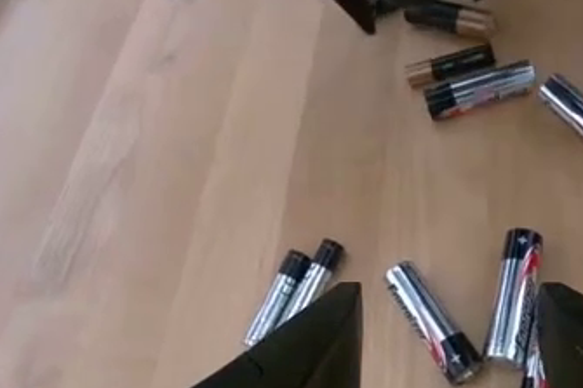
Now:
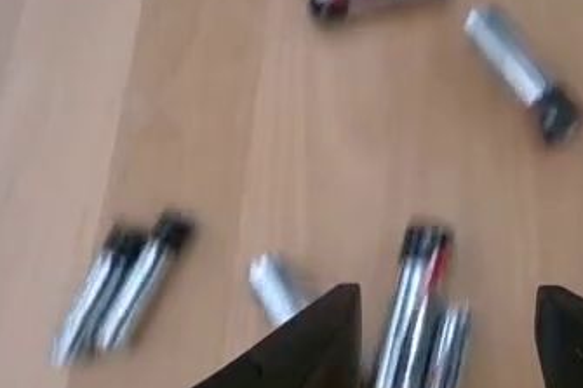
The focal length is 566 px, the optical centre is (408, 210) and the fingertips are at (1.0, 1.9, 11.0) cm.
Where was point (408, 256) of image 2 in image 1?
[507, 257]
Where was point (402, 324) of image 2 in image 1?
[506, 305]
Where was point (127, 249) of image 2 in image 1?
[296, 271]
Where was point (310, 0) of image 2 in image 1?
[425, 99]
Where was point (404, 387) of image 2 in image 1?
[511, 352]
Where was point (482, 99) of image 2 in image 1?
[560, 147]
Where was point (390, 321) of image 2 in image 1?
[497, 303]
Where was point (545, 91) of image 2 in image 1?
out of view
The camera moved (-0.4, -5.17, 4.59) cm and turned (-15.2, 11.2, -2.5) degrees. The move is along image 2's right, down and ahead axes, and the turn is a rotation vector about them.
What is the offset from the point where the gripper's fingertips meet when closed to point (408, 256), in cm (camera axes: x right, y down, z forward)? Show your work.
In image 1: (507, 257)
Lens distortion: small
Without the rotation = (507, 257) rotated by (15.2, -11.2, 2.5) degrees = (396, 107)
Shift in y = 107 - 256 = -149 px
Pixels from centre = 107 - 210 = -103 px
Depth = (focal length * move down - pixels from centre * move ahead) / shift = (566 * (-5.17) - (-103) * 4.59) / (-149) = (-2926.22 - (-472.77)) / (-149) = -2453.45 / (-149) = 16.5 cm
Right of the camera = (x - centre x) * depth / focal length = (408 - 408) * 16.5 / 566 = 0.0 cm
Down from the camera = (y - centre y) * depth / focal length = (256 - 210) * 16.5 / 566 = 1.3 cm
Offset = (right, down, depth) - fingertips = (0.0, 1.3, 16.5) - (1.0, 1.9, 11.0) = (-1.0, -0.6, 5.5) cm
Between the fingers? no
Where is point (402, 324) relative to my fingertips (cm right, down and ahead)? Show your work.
In image 1: (506, 305)
Lens distortion: small
Without the rotation = (506, 305) rotated by (15.2, -11.2, 2.5) degrees = (393, 155)
Shift in y = 155 - 324 = -169 px
Pixels from centre = 155 - 210 = -55 px
Depth = (focal length * move down - pixels from centre * move ahead) / shift = (566 * (-5.17) - (-55) * 4.59) / (-169) = (-2926.22 - (-252.45)) / (-169) = -2673.77 / (-169) = 15.8 cm
Right of the camera = (x - centre x) * depth / focal length = (402 - 408) * 15.8 / 566 = -0.2 cm
Down from the camera = (y - centre y) * depth / focal length = (324 - 210) * 15.8 / 566 = 3.2 cm
Offset = (right, down, depth) - fingertips = (-0.2, 3.2, 15.8) - (1.0, 1.9, 11.0) = (-1.2, 1.3, 4.8) cm
Between the fingers? no
